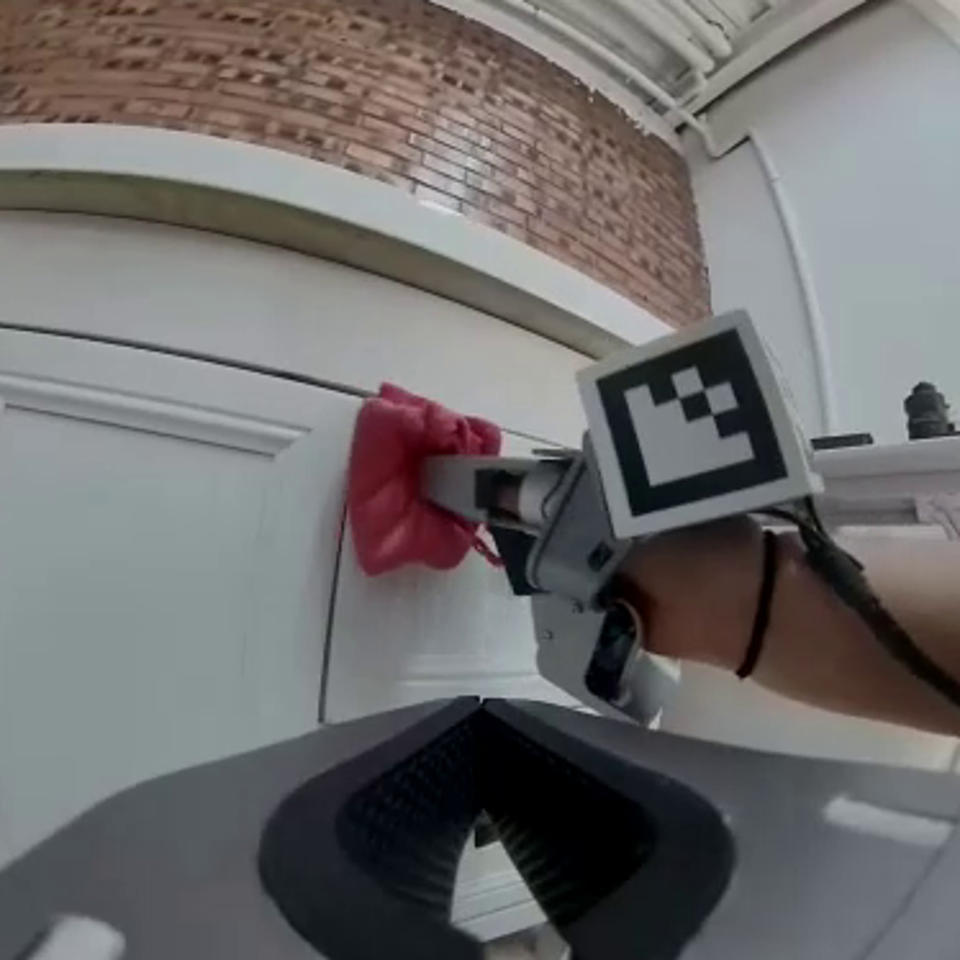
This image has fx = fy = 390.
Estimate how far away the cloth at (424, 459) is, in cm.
23.4
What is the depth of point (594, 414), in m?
0.125
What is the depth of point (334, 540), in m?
0.235
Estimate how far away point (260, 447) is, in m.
0.217
